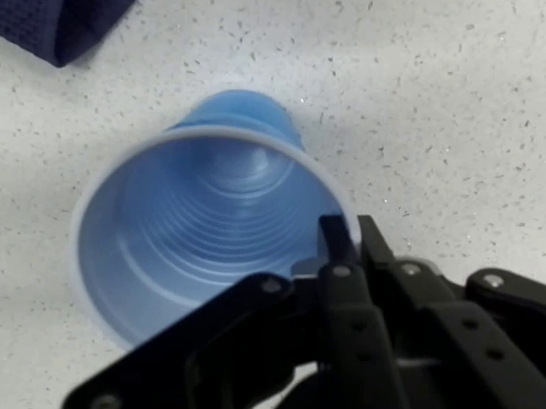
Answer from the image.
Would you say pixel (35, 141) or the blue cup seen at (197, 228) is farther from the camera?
Pixel (35, 141) is the farther one.
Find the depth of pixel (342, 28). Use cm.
Looks like 24.2 cm.
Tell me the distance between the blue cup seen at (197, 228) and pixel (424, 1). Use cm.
approx 14.7 cm
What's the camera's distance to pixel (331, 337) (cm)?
Estimated at 9.7 cm.
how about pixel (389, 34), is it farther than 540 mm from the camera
no
